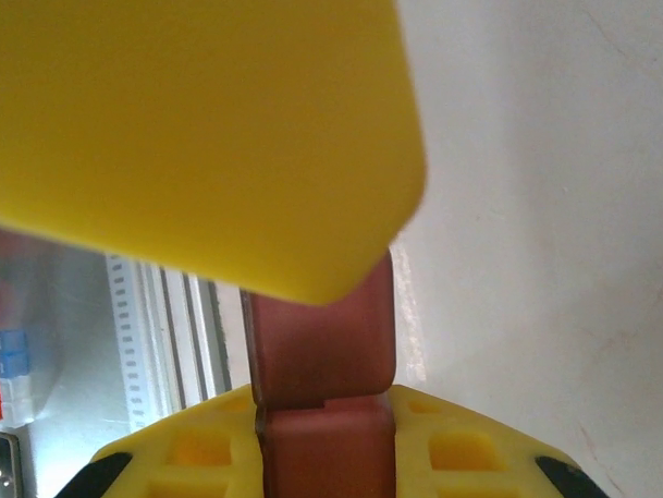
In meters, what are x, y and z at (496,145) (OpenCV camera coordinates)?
(0.073, -0.046, 0.191)

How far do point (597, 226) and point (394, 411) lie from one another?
0.138m

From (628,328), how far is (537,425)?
0.186 ft

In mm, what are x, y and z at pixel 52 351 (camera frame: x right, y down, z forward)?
(-319, 117, 479)

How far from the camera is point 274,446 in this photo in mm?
65

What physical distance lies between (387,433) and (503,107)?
0.166 m

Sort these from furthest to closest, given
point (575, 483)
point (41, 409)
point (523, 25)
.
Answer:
point (41, 409) > point (523, 25) > point (575, 483)

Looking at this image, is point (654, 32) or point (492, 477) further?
point (654, 32)

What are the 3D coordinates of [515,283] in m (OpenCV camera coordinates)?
(0.081, 0.015, 0.189)

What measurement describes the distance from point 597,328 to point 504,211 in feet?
0.196

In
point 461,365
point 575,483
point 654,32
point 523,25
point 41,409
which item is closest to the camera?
point 575,483

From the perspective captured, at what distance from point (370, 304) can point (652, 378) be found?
15.5cm

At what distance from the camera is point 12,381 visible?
1.672 ft

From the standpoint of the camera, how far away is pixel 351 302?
66 mm

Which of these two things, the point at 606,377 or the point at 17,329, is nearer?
the point at 606,377

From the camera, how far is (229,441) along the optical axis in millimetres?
68

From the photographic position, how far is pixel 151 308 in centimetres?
35.7

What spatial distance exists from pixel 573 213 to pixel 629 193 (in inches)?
0.79

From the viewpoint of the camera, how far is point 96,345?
419mm

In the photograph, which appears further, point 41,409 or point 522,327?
point 41,409

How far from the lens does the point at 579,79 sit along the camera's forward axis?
171mm

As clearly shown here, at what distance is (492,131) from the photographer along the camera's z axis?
19.2 centimetres

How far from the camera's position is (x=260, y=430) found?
0.069m
